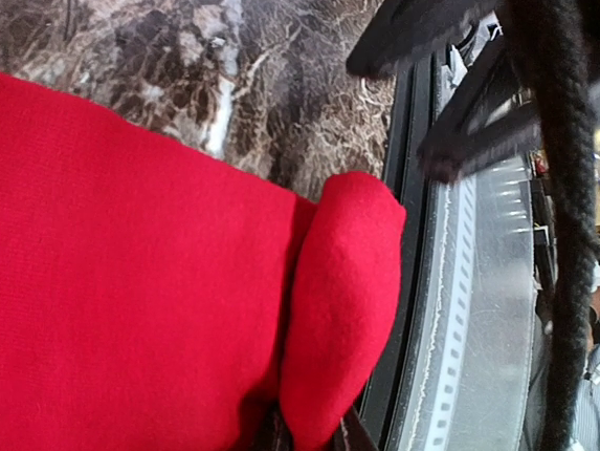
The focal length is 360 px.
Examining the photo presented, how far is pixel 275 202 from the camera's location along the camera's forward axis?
0.317ft

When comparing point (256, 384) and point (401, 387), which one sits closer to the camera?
point (256, 384)

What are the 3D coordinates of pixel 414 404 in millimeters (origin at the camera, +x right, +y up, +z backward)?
(55, -87, -154)

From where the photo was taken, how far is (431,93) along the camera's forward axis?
22.9 cm

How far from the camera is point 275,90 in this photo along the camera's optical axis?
11.2cm

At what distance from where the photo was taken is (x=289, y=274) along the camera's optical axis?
0.314 feet

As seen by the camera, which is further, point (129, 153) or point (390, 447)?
point (390, 447)

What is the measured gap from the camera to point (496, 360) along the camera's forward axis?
0.28 meters

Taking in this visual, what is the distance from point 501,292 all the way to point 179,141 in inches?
12.64

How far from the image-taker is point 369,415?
131 mm

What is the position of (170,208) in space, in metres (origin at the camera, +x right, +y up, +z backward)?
(-0.028, 0.004, -0.074)

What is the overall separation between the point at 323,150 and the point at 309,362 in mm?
75

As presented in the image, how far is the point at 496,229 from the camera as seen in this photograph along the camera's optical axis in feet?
1.01

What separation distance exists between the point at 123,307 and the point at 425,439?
17.2 cm

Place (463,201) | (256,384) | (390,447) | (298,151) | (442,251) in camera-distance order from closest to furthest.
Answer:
(256,384)
(298,151)
(390,447)
(442,251)
(463,201)

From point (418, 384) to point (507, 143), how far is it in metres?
0.13

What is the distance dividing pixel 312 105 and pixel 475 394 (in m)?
0.24

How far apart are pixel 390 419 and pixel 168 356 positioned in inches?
4.66

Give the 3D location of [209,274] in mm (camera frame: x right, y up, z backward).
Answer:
(-20, -11, -79)

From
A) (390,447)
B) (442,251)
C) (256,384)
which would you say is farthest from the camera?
(442,251)

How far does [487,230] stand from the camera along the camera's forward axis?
278 millimetres

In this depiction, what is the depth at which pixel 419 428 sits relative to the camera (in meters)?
0.15

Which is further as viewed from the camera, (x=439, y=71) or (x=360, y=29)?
(x=439, y=71)
